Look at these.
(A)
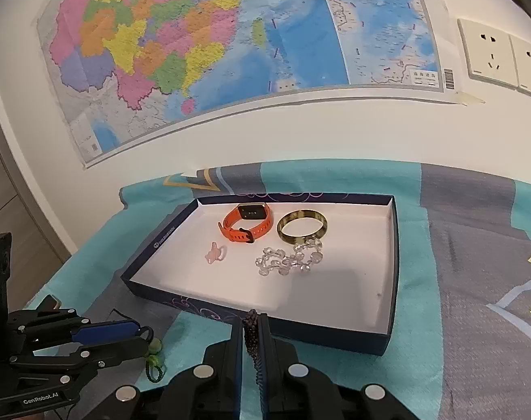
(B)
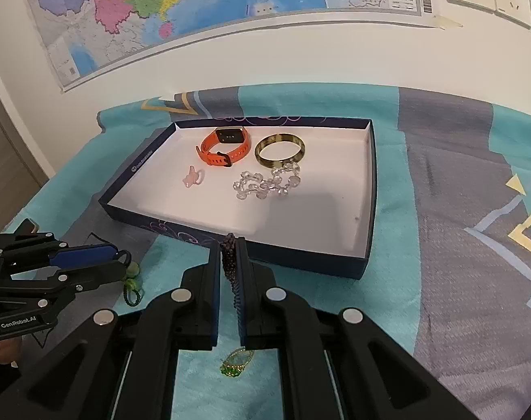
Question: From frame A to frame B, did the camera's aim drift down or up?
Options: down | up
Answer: down

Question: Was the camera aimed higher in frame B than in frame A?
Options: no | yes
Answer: no

